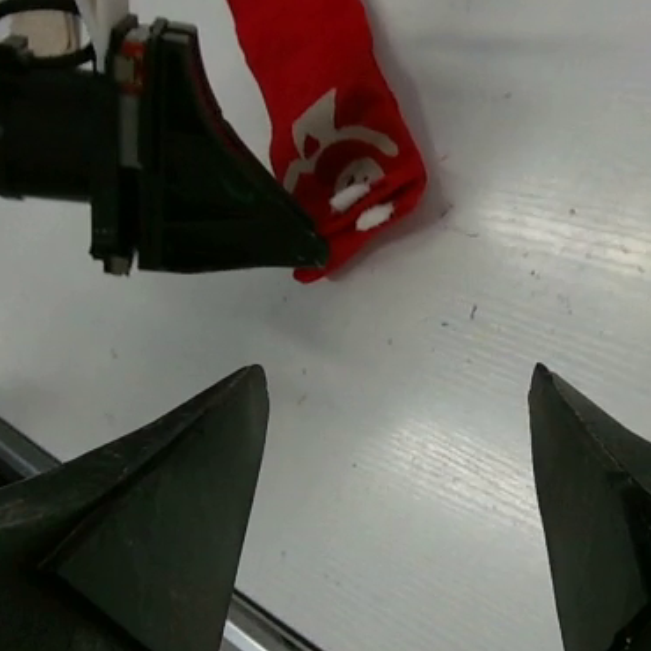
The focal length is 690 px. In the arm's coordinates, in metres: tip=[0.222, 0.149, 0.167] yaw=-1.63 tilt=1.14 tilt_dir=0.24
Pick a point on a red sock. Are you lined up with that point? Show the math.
Red sock: at (345, 157)
Going straight down, the gripper lands at: (623, 404)
Gap right in the picture ≈ -0.129 m
Gap up in the picture ≈ 0.127 m
Picture right, in the arm's axes = (cos(yaw), sin(yaw)) = (cos(-1.63), sin(-1.63)) = (-0.059, -0.998)
Picture up, in the arm's axes = (-sin(yaw), cos(yaw)) = (0.998, -0.059)
Move = gap right × picture right + gap up × picture up = -0.129 × (-0.059, -0.998) + 0.127 × (0.998, -0.059) = (0.134, 0.121) m
Goal = tip + move = (0.222, 0.149) + (0.134, 0.121) = (0.356, 0.270) m
Length of the move = √(0.134² + 0.121²) = 0.181 m
Lined up (within 0.02 m)? 0.181 ≥ 0.02, so no
